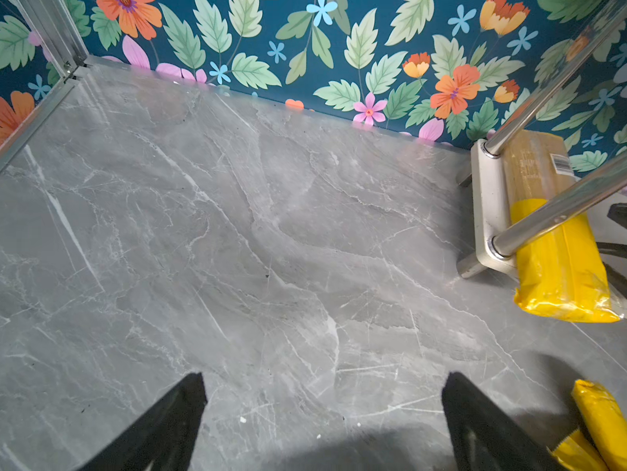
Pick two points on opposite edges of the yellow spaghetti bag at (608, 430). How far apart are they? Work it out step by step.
True span ≈ 3.9 cm
Edges: (594, 440), (626, 420)
Span in pixels = √((626 - 594)² + (440 - 420)²) = 38 px
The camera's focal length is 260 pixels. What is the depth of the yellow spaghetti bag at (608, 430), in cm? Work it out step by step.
Depth = focal length · true span / span in pixels = 260 · 3.9 / 38 = 26.7 cm
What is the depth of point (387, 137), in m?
0.450
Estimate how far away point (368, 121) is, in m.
0.478
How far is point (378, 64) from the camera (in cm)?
40.1
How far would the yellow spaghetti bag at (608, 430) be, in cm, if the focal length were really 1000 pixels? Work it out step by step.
Depth = focal length · true span / span in pixels = 1000 · 3.9 / 38 = 102.6 cm
